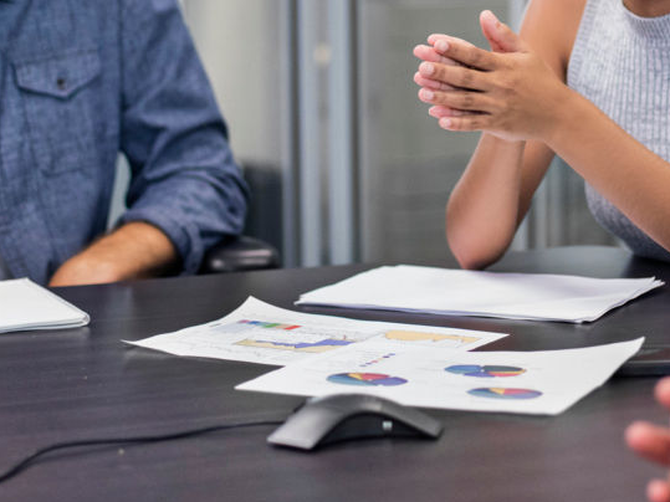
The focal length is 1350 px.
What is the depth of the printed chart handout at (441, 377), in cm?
126.8
